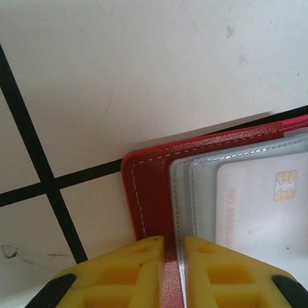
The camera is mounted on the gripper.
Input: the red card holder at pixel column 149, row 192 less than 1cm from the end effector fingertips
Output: No
